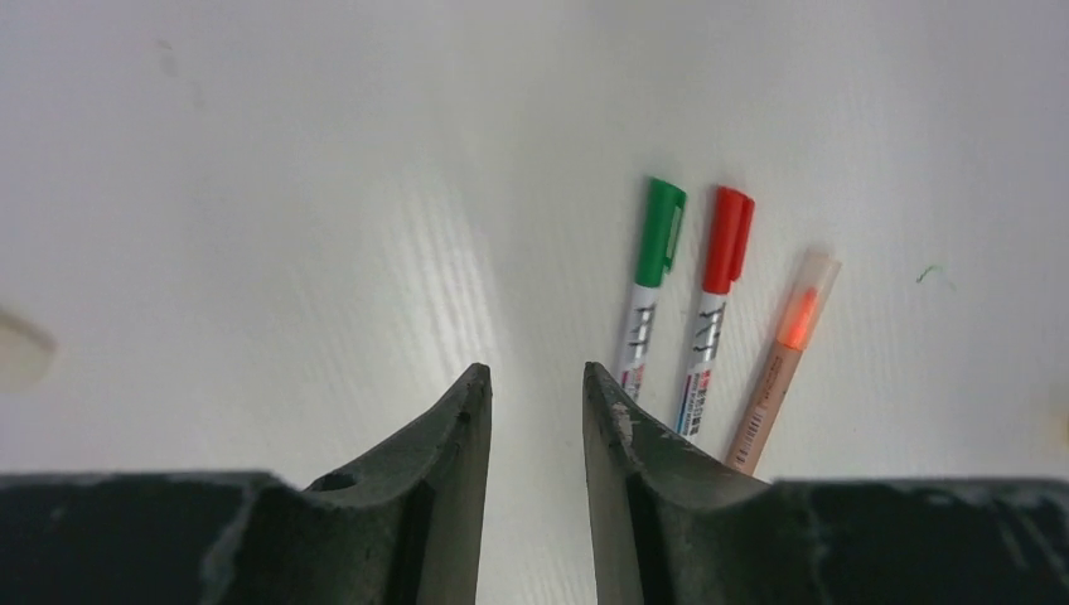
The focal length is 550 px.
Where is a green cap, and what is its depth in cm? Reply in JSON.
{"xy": [666, 201], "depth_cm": 20.7}
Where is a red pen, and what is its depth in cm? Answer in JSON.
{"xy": [733, 217], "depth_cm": 20.7}
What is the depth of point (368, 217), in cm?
21.3
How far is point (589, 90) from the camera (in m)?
0.202
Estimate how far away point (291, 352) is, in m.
0.227
